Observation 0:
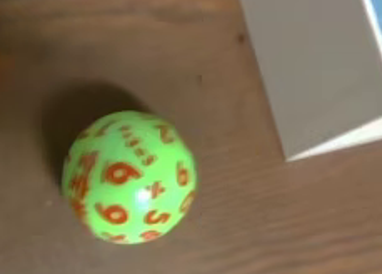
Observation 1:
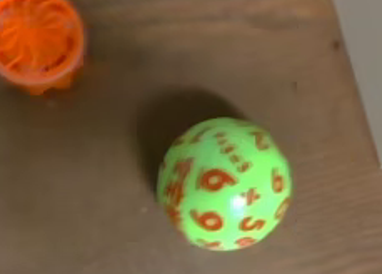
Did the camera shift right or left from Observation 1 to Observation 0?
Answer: right
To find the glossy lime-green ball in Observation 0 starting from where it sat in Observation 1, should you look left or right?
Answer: left
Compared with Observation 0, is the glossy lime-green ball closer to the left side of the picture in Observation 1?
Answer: no
